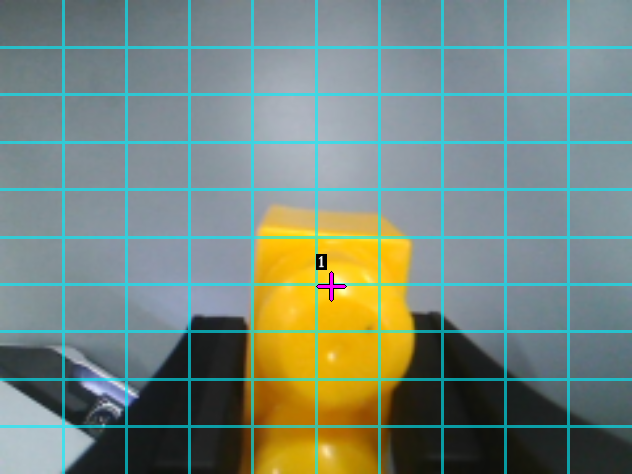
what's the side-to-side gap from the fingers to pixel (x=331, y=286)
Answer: right: 3 mm
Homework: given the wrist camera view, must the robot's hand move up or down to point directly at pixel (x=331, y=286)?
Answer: up
